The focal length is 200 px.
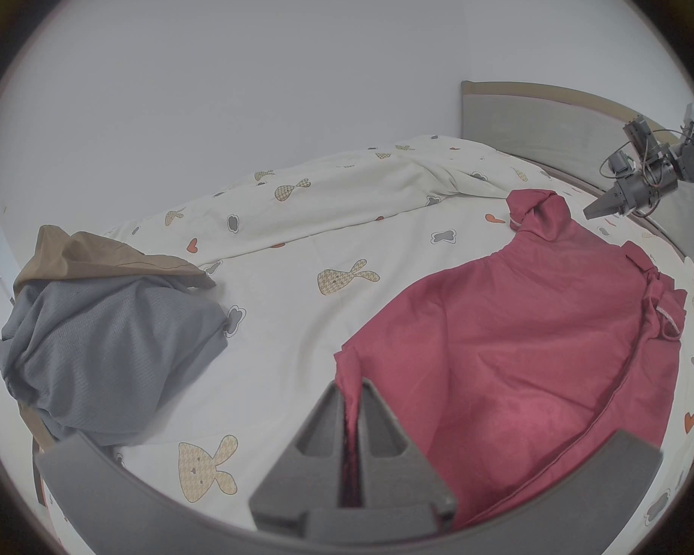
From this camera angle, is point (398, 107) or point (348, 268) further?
point (398, 107)

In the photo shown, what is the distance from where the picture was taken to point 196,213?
18.18 inches

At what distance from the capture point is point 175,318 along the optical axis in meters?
0.17

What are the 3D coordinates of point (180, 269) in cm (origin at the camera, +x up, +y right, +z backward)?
(1.2, -22.8, -21.9)

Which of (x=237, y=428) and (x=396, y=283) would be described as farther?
(x=396, y=283)

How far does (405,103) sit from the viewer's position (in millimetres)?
728

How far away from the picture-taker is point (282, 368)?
0.18 m

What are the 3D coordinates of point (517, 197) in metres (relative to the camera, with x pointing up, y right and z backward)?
(0.142, 0.302, -0.264)

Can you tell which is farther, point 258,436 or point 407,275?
point 407,275

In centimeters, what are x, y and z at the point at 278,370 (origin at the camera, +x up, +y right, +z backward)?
(-9.1, -6.7, -17.5)

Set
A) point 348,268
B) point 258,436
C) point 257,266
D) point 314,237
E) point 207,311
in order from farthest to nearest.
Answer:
1. point 314,237
2. point 257,266
3. point 348,268
4. point 207,311
5. point 258,436

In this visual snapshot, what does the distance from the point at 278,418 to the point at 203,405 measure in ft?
0.30

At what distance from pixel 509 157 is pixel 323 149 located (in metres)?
0.70

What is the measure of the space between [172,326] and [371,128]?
982 millimetres

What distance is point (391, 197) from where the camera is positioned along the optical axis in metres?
0.39

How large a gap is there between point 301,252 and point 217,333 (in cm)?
18.6

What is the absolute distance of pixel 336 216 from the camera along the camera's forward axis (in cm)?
38.0

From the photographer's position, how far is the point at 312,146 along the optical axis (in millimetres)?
720

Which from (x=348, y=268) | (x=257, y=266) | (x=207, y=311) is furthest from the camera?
(x=257, y=266)

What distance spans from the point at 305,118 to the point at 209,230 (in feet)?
1.92

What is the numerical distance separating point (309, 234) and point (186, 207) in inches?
18.81

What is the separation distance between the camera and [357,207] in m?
0.38

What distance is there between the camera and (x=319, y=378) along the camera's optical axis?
16.3 cm
